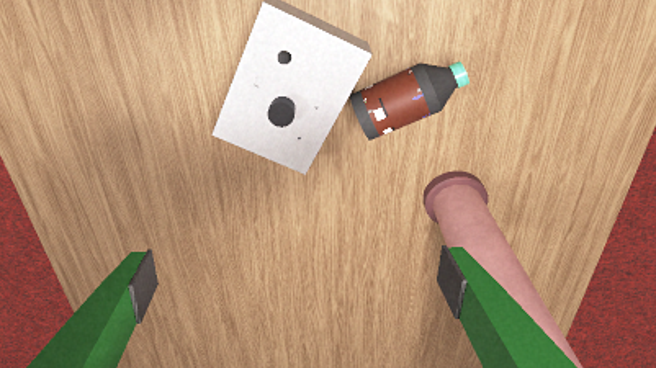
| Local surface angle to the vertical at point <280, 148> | 90 degrees |
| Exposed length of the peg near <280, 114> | 2 cm |
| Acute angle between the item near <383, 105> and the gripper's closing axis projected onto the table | 27 degrees |
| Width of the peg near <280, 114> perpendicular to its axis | 3 cm |
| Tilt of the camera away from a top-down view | 34 degrees |
